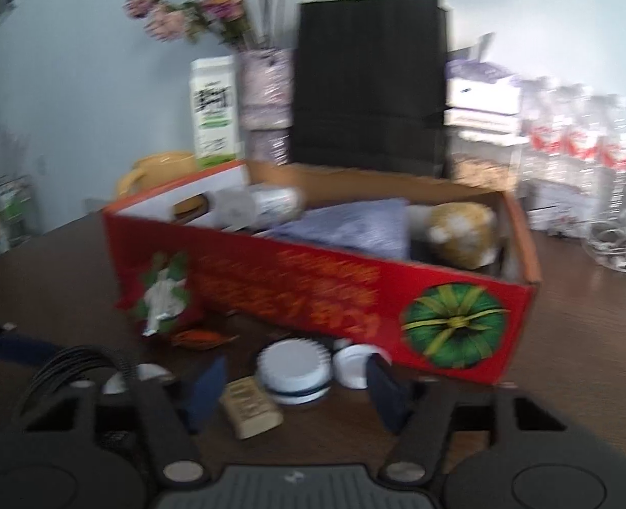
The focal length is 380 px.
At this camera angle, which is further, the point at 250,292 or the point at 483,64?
the point at 483,64

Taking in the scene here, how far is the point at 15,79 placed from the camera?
126.2 cm

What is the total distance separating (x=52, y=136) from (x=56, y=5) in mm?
561

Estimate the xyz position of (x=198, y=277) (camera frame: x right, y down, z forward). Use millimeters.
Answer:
(-83, 16, 265)

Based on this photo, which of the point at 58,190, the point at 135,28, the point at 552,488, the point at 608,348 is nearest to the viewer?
the point at 552,488

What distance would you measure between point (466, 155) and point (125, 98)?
0.946 metres

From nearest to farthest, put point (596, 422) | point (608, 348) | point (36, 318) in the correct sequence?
point (596, 422)
point (608, 348)
point (36, 318)

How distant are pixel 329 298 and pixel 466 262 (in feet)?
0.424

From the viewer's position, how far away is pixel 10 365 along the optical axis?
203mm

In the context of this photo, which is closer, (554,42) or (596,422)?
(596,422)

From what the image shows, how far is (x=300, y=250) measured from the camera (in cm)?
21.8

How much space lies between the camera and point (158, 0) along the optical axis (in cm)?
58.9

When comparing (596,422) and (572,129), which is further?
(572,129)

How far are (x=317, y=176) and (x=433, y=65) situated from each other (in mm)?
253

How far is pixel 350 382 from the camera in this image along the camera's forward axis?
0.206m

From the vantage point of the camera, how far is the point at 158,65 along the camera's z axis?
0.851m

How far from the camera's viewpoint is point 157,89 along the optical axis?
0.883m

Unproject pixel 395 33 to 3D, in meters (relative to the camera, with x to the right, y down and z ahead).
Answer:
(0.128, -0.336, 0.491)

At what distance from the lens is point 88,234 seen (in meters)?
0.442

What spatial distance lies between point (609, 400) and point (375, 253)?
194mm

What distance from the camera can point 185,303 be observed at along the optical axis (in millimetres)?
243

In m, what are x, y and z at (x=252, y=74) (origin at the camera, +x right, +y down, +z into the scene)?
(-0.104, -0.317, 0.604)

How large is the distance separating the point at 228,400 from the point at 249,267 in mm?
89
